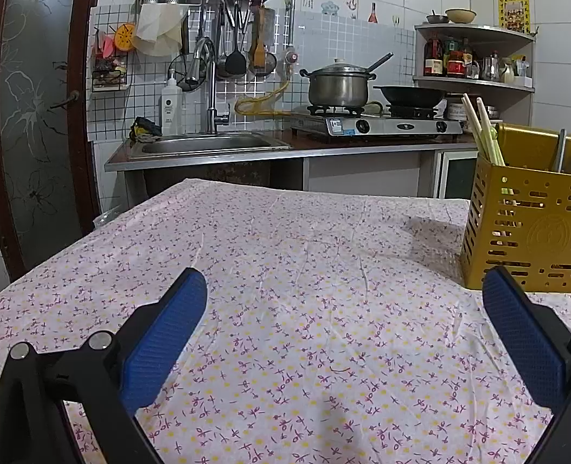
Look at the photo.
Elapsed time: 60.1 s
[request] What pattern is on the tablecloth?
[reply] Small scattered flowers
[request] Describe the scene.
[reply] This is a kitchen seen across a table, with dark gripper fingers with blue pads at the lower edges. A yellow perforated holder stands at the right of the table. Behind it are a sink, a gas stove with cookware, hanging utensils and corner shelves of jars and bottles.
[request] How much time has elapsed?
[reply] The elapsed time is 60.1 s.
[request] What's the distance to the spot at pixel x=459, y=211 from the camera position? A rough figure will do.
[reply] around 50 cm
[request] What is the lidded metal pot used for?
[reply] It is normally used for cooking food such as soups or stews on a stove.
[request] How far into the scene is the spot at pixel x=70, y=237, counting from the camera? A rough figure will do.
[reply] around 138 cm
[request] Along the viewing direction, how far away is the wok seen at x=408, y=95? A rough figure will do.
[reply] around 132 cm
